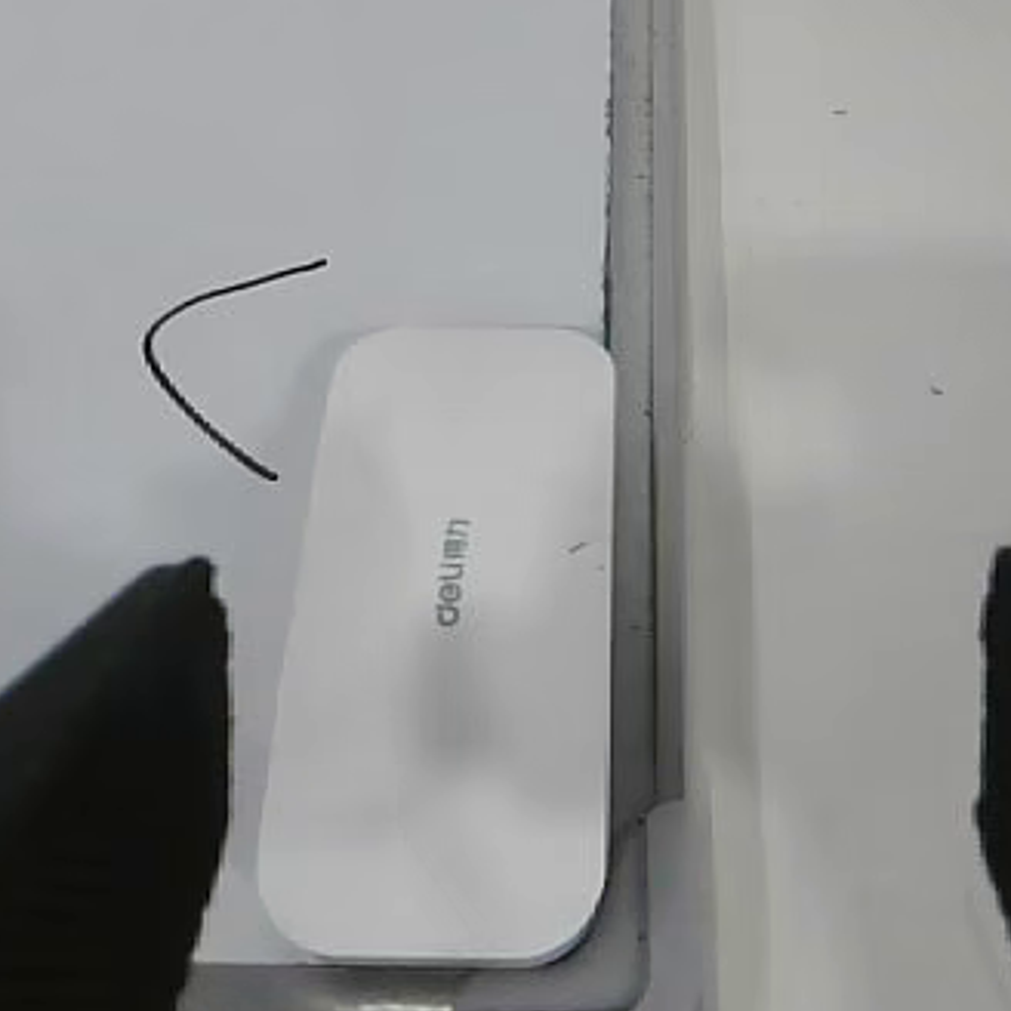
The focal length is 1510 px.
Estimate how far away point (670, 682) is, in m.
0.305
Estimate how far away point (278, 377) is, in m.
0.350
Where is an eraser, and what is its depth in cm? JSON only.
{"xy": [442, 639], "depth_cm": 27.8}
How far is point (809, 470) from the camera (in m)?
0.346
